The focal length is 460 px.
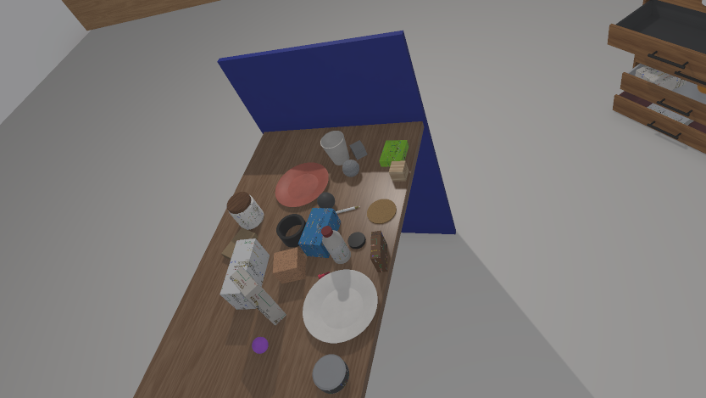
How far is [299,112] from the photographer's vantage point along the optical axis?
169.7cm

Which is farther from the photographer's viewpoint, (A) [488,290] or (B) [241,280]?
(A) [488,290]

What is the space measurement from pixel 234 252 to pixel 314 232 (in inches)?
9.69

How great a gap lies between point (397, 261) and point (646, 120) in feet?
4.256

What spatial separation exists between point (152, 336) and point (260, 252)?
1.266 m

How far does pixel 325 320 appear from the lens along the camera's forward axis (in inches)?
47.85

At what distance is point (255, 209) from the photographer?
4.868 ft

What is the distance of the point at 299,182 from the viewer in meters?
1.580

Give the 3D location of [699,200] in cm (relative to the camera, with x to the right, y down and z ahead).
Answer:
(137.3, 0.7, 183.3)

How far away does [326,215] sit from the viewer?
1.357 m

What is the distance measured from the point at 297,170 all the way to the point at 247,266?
0.441m

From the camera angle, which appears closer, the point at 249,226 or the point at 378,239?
the point at 378,239

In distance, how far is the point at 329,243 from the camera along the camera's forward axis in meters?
1.247

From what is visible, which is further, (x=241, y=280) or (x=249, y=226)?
(x=249, y=226)

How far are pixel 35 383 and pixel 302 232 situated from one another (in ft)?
6.339

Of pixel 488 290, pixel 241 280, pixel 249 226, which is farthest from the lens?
pixel 488 290

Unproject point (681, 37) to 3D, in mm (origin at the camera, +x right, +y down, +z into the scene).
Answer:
(1285, -630, 1805)

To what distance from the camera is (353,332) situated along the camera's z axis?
1.157m

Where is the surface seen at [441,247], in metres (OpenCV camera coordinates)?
(0.400, 0.217, 2.070)

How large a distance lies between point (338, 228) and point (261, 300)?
0.340 meters

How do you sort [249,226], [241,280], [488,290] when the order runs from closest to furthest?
[241,280]
[249,226]
[488,290]

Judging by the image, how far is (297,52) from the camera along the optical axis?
1474mm

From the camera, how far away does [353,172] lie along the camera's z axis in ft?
4.875
